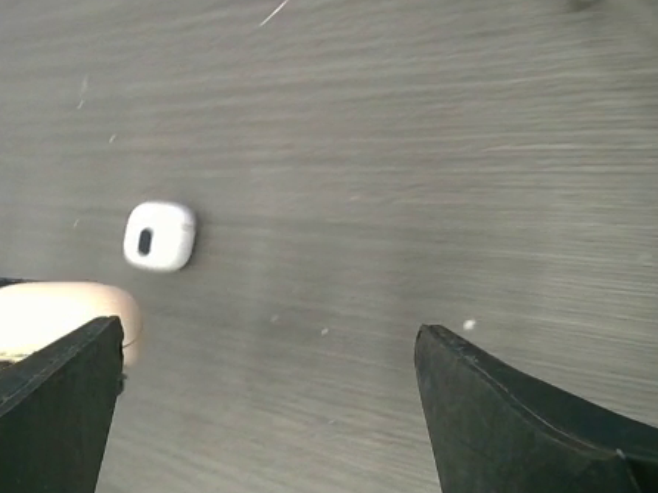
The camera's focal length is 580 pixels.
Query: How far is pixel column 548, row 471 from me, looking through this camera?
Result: 0.080 meters
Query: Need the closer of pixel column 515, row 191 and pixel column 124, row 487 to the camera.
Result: pixel column 515, row 191
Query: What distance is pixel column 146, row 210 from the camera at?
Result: 0.376 meters
